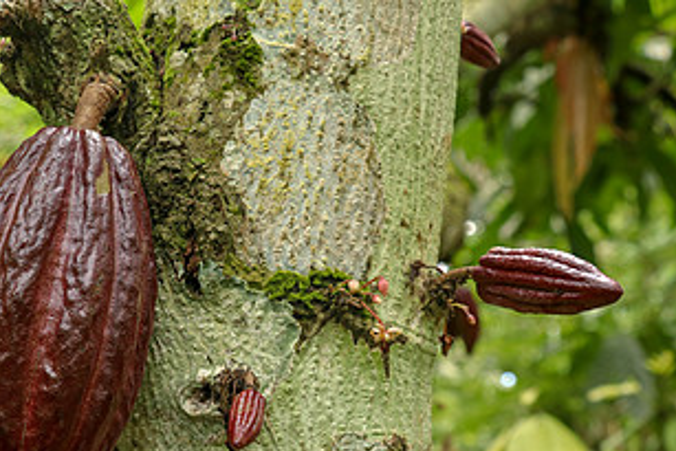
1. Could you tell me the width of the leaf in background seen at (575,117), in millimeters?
50 mm
